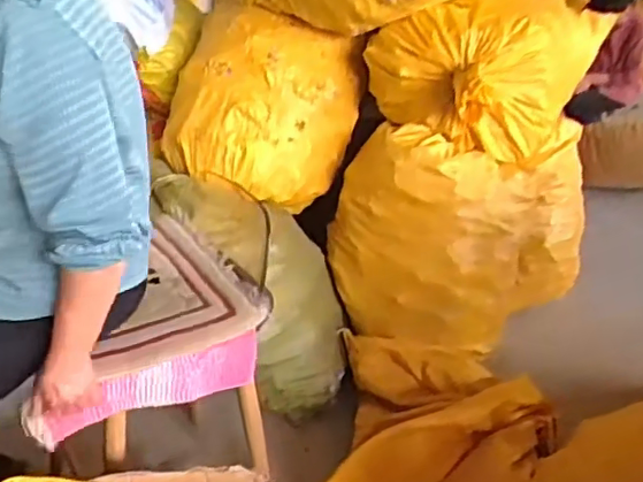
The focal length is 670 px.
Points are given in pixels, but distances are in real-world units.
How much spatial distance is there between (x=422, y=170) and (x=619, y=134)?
1460 mm

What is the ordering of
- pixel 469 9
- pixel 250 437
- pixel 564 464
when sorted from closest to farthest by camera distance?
1. pixel 564 464
2. pixel 250 437
3. pixel 469 9

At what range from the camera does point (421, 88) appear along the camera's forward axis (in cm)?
156.6

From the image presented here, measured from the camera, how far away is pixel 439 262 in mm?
1603

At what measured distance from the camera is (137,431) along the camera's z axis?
5.451 feet

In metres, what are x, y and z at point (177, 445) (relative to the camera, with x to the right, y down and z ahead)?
(-0.352, 0.500, 1.629)

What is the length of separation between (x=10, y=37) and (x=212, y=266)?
542 mm

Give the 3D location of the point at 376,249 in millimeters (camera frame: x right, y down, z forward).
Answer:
(141, 20, 1716)

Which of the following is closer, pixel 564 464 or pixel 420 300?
pixel 564 464

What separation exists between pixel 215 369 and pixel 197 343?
6.4 centimetres

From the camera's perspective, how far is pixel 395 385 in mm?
1665

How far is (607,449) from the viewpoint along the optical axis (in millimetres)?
1034

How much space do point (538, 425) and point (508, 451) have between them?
0.09 m

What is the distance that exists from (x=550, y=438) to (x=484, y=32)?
0.91 metres

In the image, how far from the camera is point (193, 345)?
1.07 meters

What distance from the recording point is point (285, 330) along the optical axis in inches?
65.41

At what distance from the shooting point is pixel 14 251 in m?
0.92

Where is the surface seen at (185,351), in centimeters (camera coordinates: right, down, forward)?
(-21.7, 17.6, 106.0)

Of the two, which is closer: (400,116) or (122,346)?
(122,346)

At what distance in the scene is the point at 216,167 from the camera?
1.72 metres

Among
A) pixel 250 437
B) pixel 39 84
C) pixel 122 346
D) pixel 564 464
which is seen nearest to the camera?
pixel 39 84

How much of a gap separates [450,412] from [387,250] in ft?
1.37

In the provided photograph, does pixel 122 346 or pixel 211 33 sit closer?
pixel 122 346
